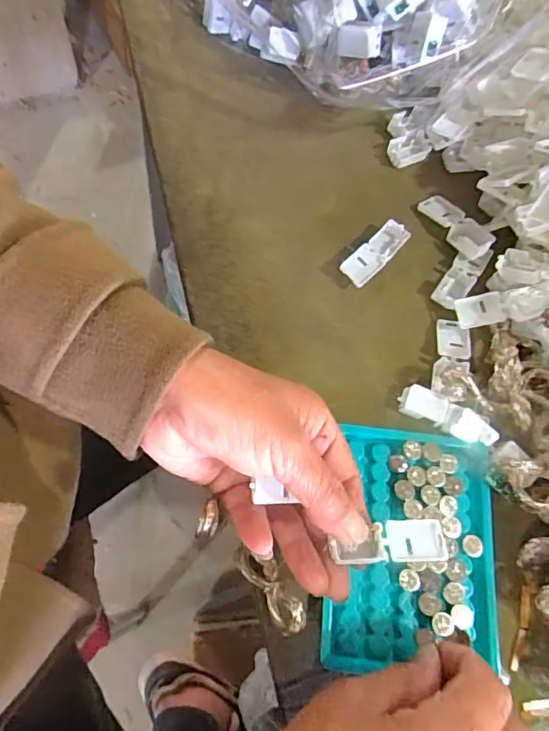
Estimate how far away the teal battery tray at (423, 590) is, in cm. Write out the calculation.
Edges: (371, 426), (371, 672)
Physical size ≈ 13.7 cm
Size in pixels = 672 − 426 = 246 px
Focal length ≈ 530 px
Depth = focal length × physical size / size in pixels = 530 × 13.7 / 246 = 29.5 cm
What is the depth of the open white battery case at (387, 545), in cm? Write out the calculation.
Edges: (327, 544), (445, 540)
Physical size ≈ 5.7 cm
Size in pixels = √((445 − 327)² + (544 − 540)²) = 118 px
Depth = focal length × physical size / size in pixels = 530 × 5.7 / 118 = 25.6 cm
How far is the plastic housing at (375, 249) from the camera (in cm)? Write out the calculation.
Edges: (348, 278), (405, 227)
Physical size ≈ 5.1 cm
Size in pixels = √((405 − 348)² + (278 − 227)²) = 76 px
Depth = focal length × physical size / size in pixels = 530 × 5.1 / 76 = 35.6 cm
